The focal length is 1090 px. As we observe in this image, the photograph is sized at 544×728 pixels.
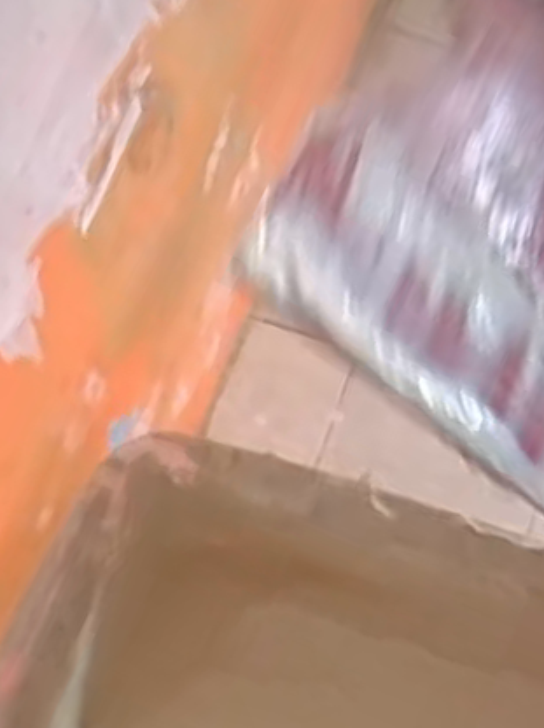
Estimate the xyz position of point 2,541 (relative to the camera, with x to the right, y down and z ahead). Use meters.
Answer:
(-0.211, 0.140, 0.878)

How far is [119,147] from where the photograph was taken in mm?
885

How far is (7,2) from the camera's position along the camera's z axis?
2.097ft

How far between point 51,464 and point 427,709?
0.652 metres

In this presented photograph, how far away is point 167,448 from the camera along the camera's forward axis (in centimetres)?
31.8

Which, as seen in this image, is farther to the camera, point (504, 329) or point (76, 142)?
point (76, 142)

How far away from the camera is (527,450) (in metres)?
0.229

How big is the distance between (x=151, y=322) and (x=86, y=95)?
14.43 inches

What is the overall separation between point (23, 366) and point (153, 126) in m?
0.234

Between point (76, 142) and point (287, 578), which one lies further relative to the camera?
point (76, 142)

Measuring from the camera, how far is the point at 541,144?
249 mm

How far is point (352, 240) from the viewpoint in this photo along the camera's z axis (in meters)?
0.218

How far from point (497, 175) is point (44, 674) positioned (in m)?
0.185

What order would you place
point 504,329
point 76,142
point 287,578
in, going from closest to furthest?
point 504,329
point 287,578
point 76,142

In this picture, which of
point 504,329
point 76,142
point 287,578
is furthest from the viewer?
point 76,142

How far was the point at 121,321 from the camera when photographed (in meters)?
1.062

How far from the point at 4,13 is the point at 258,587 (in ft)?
1.393

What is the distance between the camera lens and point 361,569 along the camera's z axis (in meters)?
0.349

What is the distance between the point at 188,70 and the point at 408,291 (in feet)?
2.565

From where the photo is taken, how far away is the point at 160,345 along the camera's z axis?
117.7cm

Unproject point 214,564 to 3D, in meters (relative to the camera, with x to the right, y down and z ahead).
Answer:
(-0.018, 0.065, 0.356)

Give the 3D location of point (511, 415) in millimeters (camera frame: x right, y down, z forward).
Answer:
(51, 11, 229)
